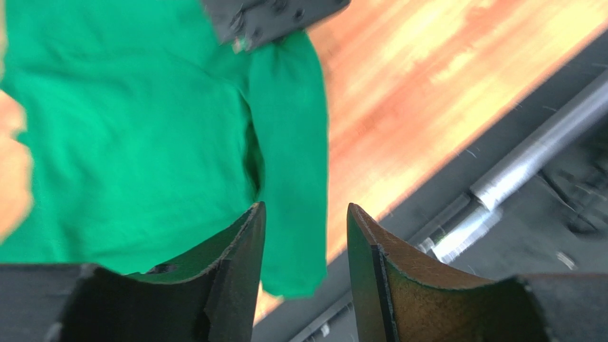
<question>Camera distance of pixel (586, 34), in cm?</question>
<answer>I'd estimate 24.6 cm.</answer>
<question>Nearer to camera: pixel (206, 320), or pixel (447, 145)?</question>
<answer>Pixel (206, 320) is closer.</answer>
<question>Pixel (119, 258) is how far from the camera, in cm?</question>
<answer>23.3 cm, roughly.</answer>
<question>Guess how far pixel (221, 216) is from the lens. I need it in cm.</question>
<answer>23.9 cm from the camera.</answer>
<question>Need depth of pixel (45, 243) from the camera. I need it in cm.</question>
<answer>Somewhere near 22.6 cm.</answer>
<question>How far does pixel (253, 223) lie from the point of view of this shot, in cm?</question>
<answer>It's roughly 11.4 cm from the lens.</answer>
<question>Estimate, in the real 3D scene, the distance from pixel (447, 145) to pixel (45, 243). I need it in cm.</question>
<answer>Straight line: 31.6 cm.</answer>
